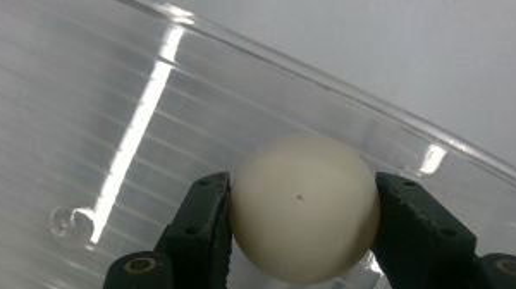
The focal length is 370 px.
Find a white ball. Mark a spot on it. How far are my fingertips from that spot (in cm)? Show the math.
Where the fingertips would meet: at (303, 200), depth ≈ 11.2 cm
White ball: at (305, 207), depth ≈ 8.1 cm
Forward = object depth − fingertip depth = 8.1 − 11.2 = -3.1 cm
Right of the fingertips ≈ -0.3 cm
Down from the fingertips ≈ 0.0 cm
Total distance = √(forward² + right² + down²) = √((-3.1)² + (-0.3)² + 0.0²) = 3.1 cm
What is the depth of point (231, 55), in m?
0.14
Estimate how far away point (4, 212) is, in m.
0.15
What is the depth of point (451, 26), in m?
0.14
